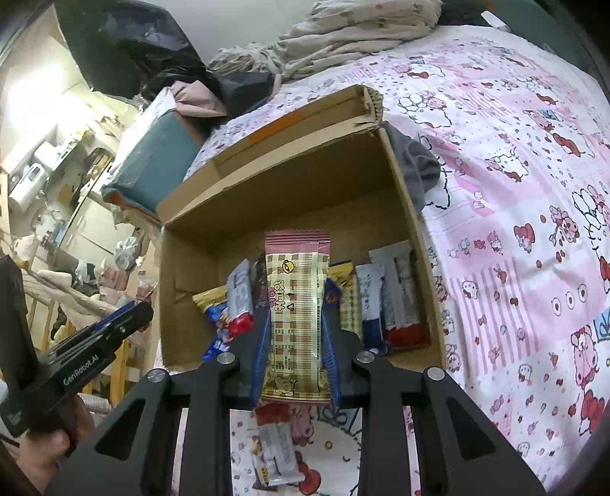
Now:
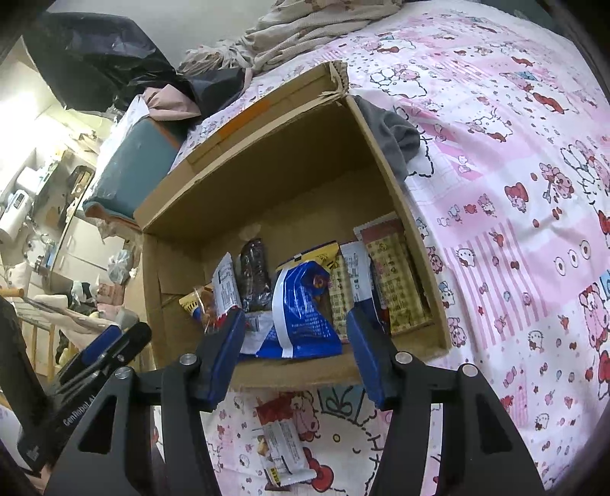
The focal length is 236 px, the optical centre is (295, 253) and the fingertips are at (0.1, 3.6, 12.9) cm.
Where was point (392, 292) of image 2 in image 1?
[398, 315]
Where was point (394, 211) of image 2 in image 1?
[409, 239]
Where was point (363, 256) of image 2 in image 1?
[375, 278]
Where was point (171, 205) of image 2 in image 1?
[196, 206]
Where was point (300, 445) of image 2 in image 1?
[293, 449]
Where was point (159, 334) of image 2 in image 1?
[170, 329]
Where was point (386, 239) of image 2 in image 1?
[398, 264]
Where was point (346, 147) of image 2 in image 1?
[372, 173]
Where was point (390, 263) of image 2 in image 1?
[400, 287]
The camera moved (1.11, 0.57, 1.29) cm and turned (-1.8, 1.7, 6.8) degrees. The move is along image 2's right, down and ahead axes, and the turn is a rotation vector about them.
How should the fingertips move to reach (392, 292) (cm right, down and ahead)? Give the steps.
Match in image 1: (398, 315)
Lens distortion: small
Corrected for the turn = (398, 315) rotated by (1.8, -1.7, -6.8) degrees = (395, 294)
Shift in x = 395 - 392 = 3 px, too small to triangulate
Depth by eye ≈ 17.9 cm
Right of the camera ≈ 7.9 cm
Down from the camera ≈ 3.1 cm
Offset = (right, down, depth) - fingertips = (7.9, 3.1, 17.9) - (0.1, 3.6, 12.9) = (7.8, -0.5, 5.0) cm
Would closing now pinch that exact spot? no
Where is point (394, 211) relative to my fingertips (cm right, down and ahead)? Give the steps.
Match in image 1: (409, 239)
Lens distortion: small
Corrected for the turn = (409, 239) rotated by (1.8, -1.7, -6.8) degrees = (398, 219)
Shift in y = 219 - 211 = 8 px, too small to triangulate
Depth by eye ≈ 20.3 cm
Right of the camera ≈ 9.2 cm
Down from the camera ≈ -3.9 cm
Offset = (right, down, depth) - fingertips = (9.2, -3.9, 20.3) - (0.1, 3.6, 12.9) = (9.1, -7.5, 7.4) cm
Would closing now pinch that exact spot? no
